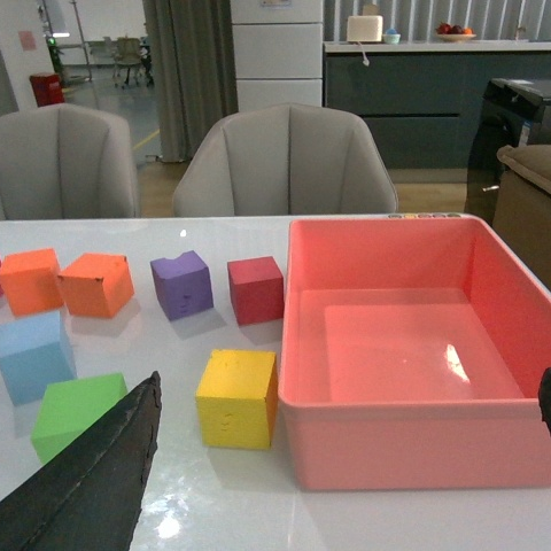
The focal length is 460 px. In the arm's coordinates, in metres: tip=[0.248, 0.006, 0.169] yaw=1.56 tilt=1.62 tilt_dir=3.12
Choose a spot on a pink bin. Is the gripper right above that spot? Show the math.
Pink bin: pixel (443, 442)
Spot straight below the gripper: below the image
Error right in the image ≈ 0.094 m
Error up in the image ≈ 0.157 m
Image right, in the arm's axes = (cos(yaw), sin(yaw)) = (cos(1.56), sin(1.56)) = (0.011, 1.000)
Image up, in the arm's axes = (-sin(yaw), cos(yaw)) = (-1.000, 0.011)
Move = error right × image right + error up × image up = 0.094 × (0.011, 1.000) + 0.157 × (-1.000, 0.011) = (-0.156, 0.096) m
Goal = tip + move = (0.248, 0.006) + (-0.156, 0.096) = (0.092, 0.102) m
Distance to move = √((-0.156)² + 0.096²) = 0.183 m
Lined up (within 0.02 m)? 0.183 ≥ 0.02, so no
